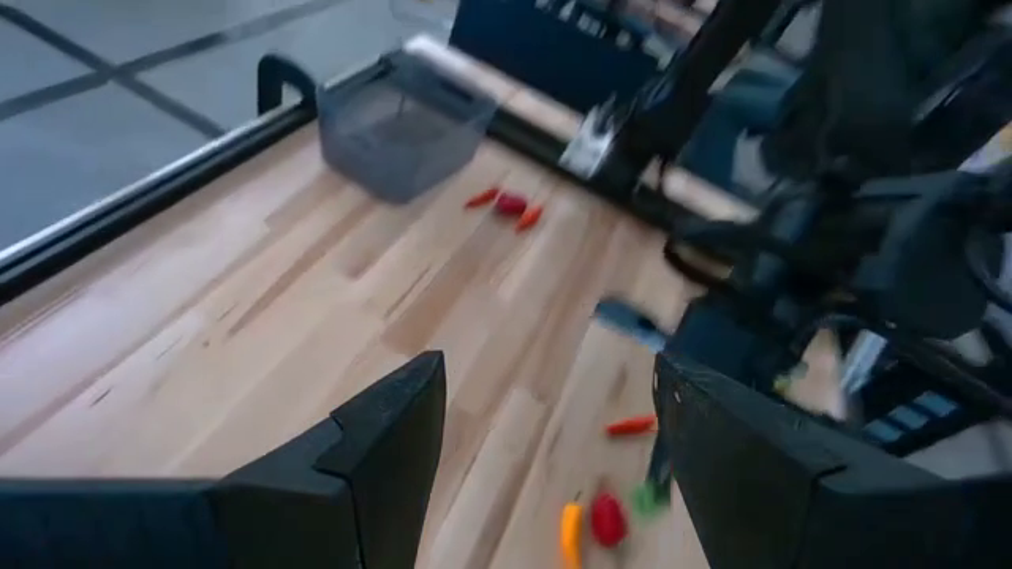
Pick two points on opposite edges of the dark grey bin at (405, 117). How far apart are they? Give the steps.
Actual size ≈ 18.5 cm
Edges: (320, 87), (466, 162)
Size in the image = √((466 - 320)² + (162 - 87)²) = 164 px
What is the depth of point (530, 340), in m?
0.517
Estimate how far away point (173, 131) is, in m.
1.756
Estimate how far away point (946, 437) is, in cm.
72.8
